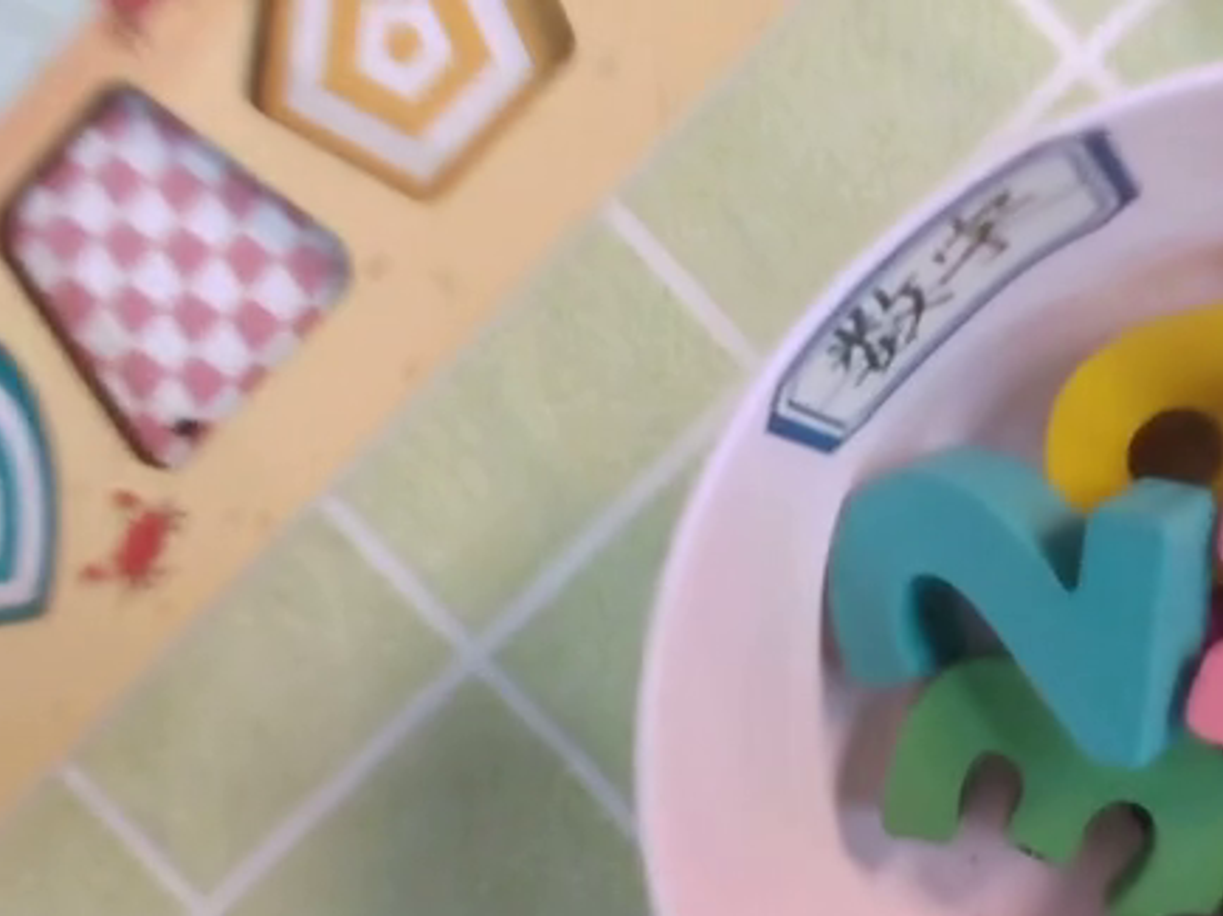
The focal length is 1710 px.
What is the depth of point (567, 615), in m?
0.21
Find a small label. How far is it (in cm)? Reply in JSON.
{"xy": [951, 283], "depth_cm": 16.0}
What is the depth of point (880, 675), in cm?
18.4
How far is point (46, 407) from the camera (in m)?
0.21
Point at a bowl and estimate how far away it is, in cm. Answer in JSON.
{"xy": [714, 734], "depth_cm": 17.0}
